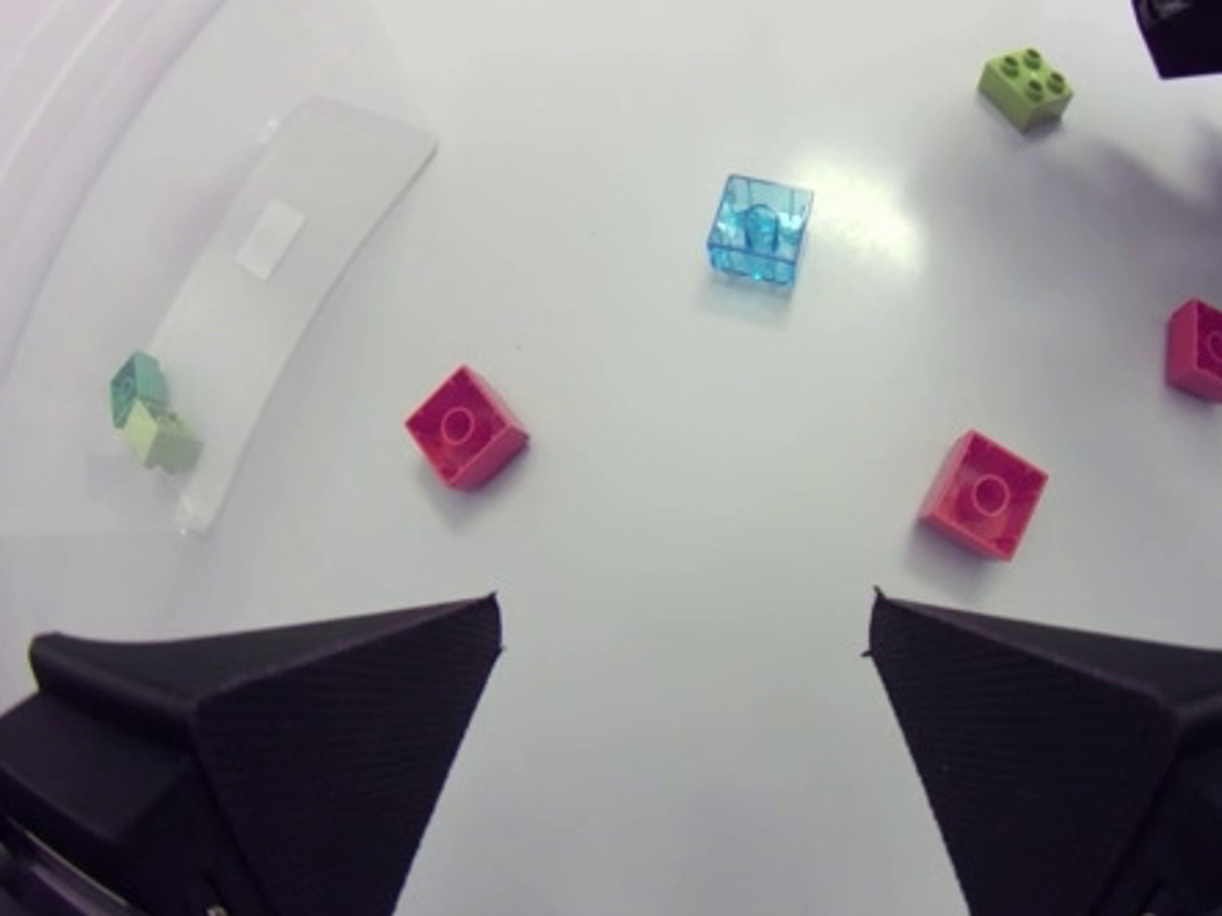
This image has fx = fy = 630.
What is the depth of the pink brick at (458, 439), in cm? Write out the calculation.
Real size ≈ 3.5 cm
Opposite edges: (430, 469), (498, 400)
Size in the image = sqrt((498 - 430)^2 + (469 - 400)^2) = 97 px
Depth = focal length * real size / size in the image = 630 * 3.5 / 97 = 22.7 cm
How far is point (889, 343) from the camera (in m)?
0.216
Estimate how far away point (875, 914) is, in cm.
17.8
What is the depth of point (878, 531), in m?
0.205
